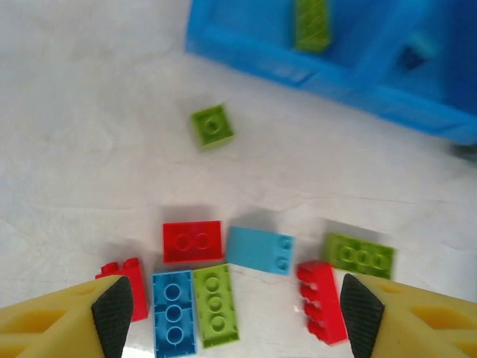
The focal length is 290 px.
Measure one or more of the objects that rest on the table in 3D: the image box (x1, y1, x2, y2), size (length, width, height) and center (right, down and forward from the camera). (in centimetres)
- blue toy brick: [227, 227, 294, 275]; [4.7, 3.1, 4.1]; [1.6, 5.9, 24.7] cm

